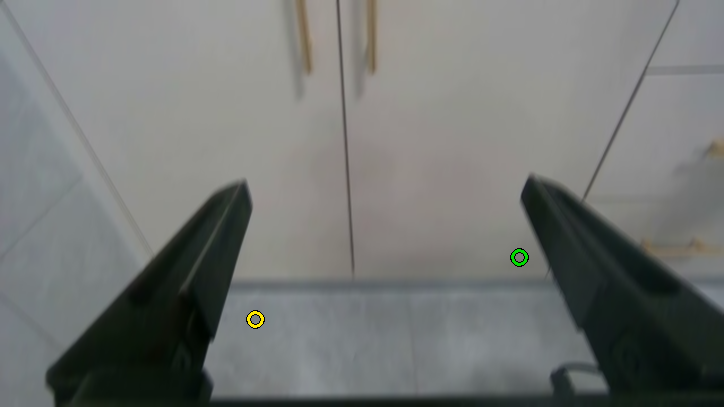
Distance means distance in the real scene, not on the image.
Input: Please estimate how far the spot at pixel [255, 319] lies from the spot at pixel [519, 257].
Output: 56.3 cm
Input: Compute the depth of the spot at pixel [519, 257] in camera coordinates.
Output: 72.2 cm
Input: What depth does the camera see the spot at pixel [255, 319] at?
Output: 79.3 cm
